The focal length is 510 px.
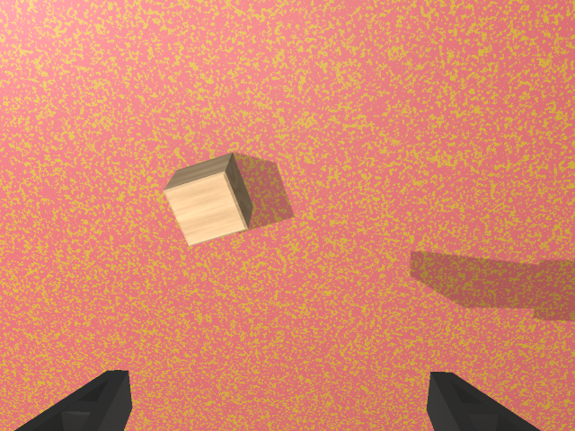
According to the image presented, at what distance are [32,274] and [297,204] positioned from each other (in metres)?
0.131

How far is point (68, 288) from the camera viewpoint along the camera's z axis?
0.794 feet

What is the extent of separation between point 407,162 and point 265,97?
0.065 m

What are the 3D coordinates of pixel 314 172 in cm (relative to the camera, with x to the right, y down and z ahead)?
(1.2, -1.8, 21.6)

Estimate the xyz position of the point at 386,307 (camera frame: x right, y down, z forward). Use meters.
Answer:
(0.047, 0.044, 0.243)

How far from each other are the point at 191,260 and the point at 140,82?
0.271 feet

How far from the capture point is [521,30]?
19.1cm

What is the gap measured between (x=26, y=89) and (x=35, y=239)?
6.9 centimetres

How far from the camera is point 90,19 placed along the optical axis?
0.630ft

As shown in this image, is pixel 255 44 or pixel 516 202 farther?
pixel 516 202

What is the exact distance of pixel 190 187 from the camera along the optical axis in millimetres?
192

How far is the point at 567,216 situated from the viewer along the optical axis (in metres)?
0.222

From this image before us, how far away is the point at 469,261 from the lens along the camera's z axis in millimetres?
232

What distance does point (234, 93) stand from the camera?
0.665 ft

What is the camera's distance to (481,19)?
0.624ft

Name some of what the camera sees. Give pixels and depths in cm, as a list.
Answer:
- block (209, 199): 19.4 cm
